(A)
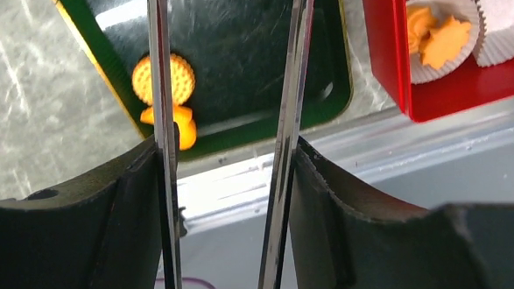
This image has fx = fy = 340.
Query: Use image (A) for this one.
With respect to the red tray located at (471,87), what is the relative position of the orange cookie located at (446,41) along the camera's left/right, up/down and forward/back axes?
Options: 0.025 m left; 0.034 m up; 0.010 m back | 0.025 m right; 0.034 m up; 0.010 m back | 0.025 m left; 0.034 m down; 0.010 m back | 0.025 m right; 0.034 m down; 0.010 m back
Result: 0.025 m left; 0.034 m up; 0.010 m back
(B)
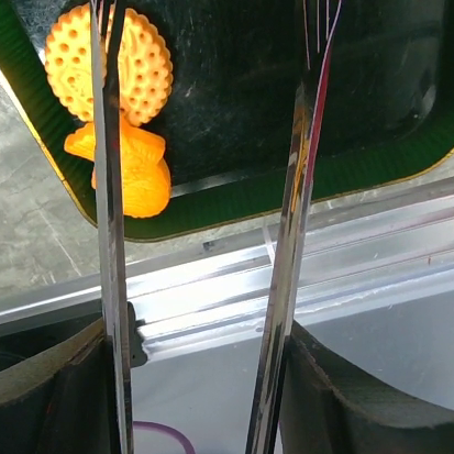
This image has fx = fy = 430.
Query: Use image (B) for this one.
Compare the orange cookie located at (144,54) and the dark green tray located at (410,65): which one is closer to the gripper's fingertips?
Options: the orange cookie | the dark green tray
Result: the orange cookie
